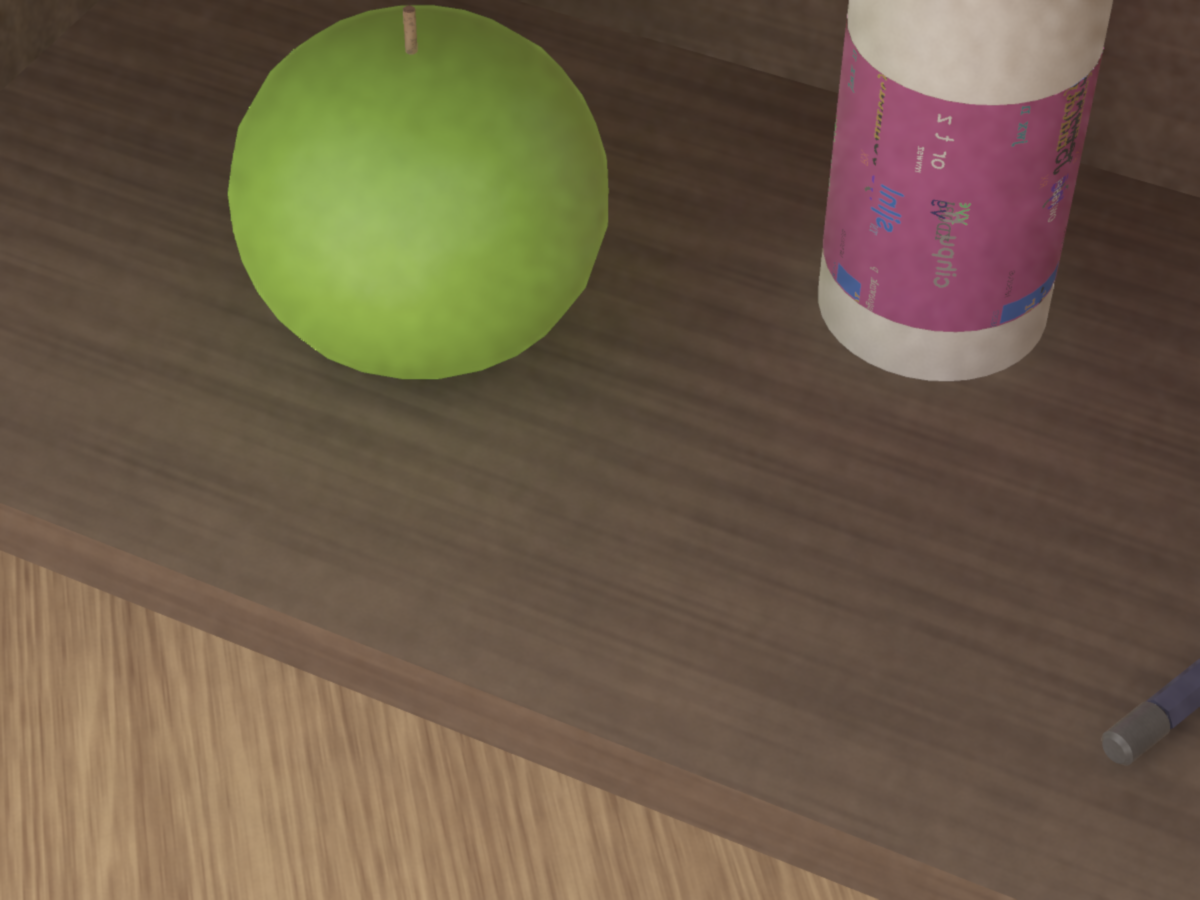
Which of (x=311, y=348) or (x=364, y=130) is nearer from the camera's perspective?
(x=364, y=130)

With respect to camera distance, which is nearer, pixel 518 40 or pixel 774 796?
pixel 774 796

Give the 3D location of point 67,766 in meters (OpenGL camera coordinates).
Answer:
(-0.106, -0.063, -0.451)

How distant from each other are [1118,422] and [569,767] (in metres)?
0.147

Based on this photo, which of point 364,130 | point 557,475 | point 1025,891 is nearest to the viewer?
point 1025,891

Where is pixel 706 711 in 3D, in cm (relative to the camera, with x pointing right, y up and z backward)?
(2.1, -5.1, -44.0)

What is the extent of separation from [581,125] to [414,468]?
3.20 inches

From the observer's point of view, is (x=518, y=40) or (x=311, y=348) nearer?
(x=518, y=40)

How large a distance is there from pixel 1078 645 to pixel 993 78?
114 millimetres

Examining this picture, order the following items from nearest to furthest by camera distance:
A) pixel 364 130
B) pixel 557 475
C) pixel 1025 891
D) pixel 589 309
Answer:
pixel 1025 891 < pixel 364 130 < pixel 557 475 < pixel 589 309

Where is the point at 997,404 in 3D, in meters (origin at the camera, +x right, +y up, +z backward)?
(0.088, 0.010, -0.500)

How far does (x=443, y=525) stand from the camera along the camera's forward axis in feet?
1.554

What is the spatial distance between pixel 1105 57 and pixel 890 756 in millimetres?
194

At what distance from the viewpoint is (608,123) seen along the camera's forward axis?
56.8 centimetres

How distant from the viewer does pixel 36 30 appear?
0.581 metres

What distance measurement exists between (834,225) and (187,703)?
173mm

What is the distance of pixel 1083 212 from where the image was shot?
1.792ft

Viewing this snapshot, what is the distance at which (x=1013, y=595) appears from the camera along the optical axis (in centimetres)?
46.2

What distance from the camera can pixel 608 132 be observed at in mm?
566

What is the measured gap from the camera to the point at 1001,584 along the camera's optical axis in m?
0.464

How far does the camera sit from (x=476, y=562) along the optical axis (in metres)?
0.467

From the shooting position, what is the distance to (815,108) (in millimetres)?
573

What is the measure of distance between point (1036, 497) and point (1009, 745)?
67 millimetres
